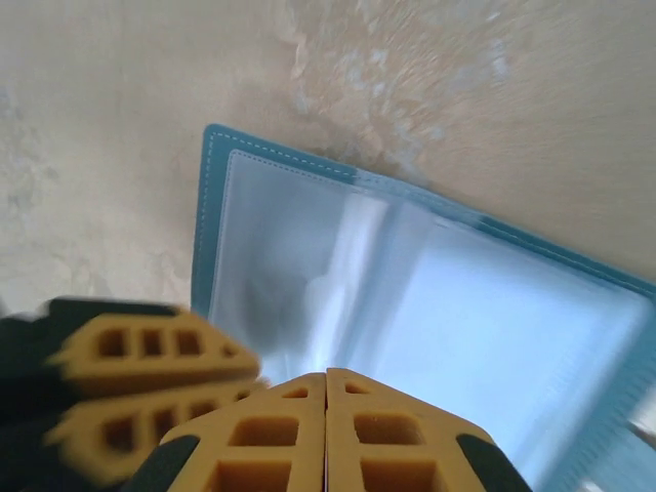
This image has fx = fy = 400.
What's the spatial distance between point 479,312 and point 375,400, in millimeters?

The direct distance between point 479,312 and point 375,400 works out to 70 millimeters.

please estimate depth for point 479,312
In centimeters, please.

Point 479,312 has a depth from the camera of 13.2 centimeters.

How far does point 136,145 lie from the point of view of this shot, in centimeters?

The camera is separated from point 136,145 by 21.7 centimeters.

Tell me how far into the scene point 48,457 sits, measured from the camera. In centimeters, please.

Point 48,457 lies at roughly 9.2 centimeters from the camera.

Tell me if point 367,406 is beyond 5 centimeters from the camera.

yes

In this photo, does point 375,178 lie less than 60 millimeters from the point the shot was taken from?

no

